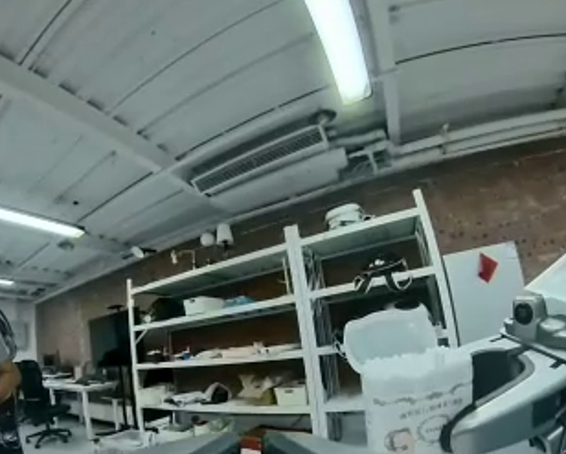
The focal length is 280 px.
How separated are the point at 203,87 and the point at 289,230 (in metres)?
1.30

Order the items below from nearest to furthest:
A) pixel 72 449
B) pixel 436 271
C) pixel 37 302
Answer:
pixel 436 271, pixel 72 449, pixel 37 302

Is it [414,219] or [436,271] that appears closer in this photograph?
[436,271]

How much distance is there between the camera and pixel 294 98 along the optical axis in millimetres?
2308

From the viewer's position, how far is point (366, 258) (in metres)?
2.69

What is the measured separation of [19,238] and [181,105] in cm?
329.3

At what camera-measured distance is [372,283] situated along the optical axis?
6.430ft

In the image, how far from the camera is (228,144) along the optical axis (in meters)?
2.65

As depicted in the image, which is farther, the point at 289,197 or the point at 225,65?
the point at 289,197

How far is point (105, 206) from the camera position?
288.9cm

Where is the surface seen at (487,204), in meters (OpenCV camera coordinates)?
(1.973, -0.292, 2.485)

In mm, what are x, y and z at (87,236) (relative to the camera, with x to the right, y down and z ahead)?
(-2845, 17, 3542)

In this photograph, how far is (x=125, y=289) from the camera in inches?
150.08

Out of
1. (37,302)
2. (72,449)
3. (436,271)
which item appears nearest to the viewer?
(436,271)

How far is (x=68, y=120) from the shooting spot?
5.414ft

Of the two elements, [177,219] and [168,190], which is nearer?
[168,190]

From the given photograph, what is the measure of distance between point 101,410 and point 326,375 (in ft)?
12.72

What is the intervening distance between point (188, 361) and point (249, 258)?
1156 mm

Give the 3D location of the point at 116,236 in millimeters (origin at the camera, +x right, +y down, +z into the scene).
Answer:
(-2524, 51, 3850)

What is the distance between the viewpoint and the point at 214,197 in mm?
2856

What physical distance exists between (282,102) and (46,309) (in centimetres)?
614.8

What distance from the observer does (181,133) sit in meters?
2.39

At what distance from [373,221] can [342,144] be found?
0.91m
